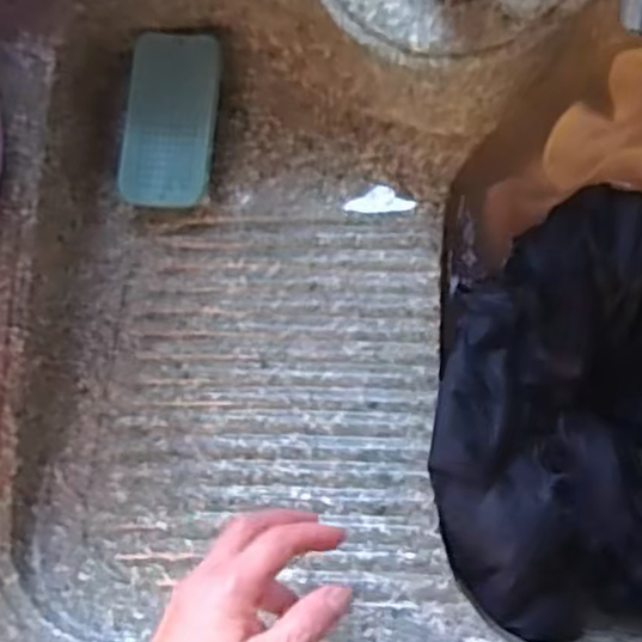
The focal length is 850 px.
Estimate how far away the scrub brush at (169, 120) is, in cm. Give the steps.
Opposite edges: (181, 32), (159, 209)
True size parallel to the image plane ~ 13.8 cm
Apparent size = sqrt((181 - 159)**2 + (209 - 32)**2) = 178 px
Depth = focal length * true size / apparent size = 850 * 13.8 / 178 = 65.9 cm
